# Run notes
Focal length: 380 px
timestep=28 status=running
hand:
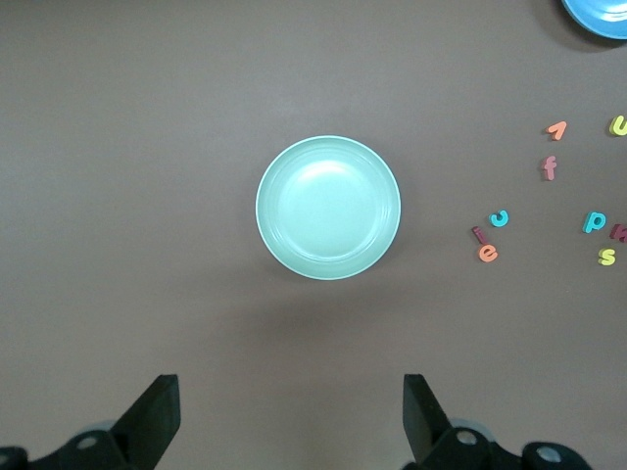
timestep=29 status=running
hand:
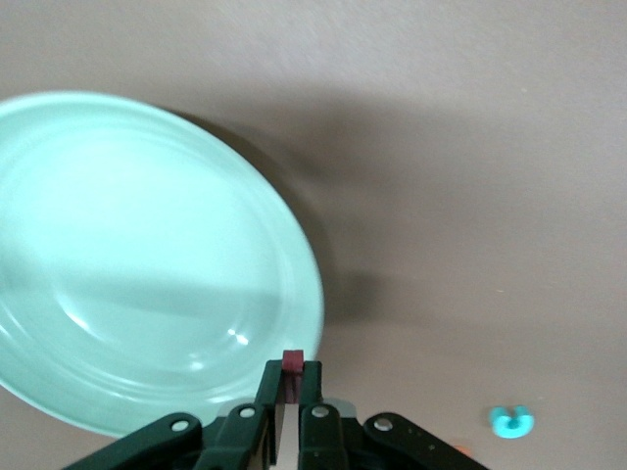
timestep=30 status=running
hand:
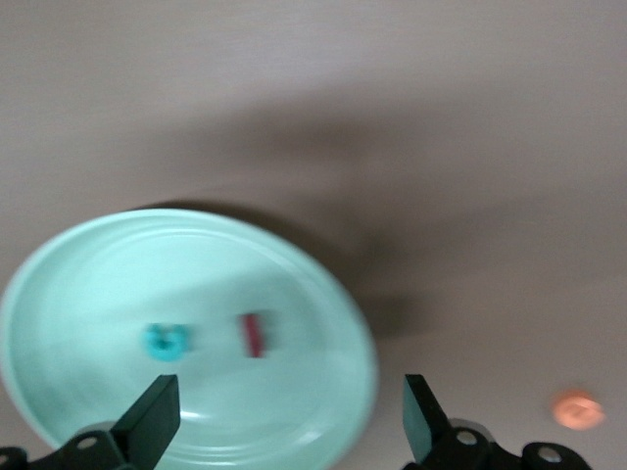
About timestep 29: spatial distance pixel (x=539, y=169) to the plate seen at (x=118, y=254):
22 centimeters
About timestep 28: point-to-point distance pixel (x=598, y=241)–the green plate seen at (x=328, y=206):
40 centimeters
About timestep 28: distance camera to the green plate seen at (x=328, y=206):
53 centimeters
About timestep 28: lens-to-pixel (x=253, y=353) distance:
57 centimeters
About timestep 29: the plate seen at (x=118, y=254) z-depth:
20 centimeters
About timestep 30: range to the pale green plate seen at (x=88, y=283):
20 centimeters
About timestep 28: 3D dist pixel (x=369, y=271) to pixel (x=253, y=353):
22 centimeters
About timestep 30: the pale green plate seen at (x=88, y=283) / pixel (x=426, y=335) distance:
19 centimeters
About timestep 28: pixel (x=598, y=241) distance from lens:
55 centimeters
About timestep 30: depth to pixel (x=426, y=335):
23 centimeters
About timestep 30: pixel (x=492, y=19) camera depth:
17 centimeters
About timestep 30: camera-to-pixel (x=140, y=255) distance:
19 centimeters
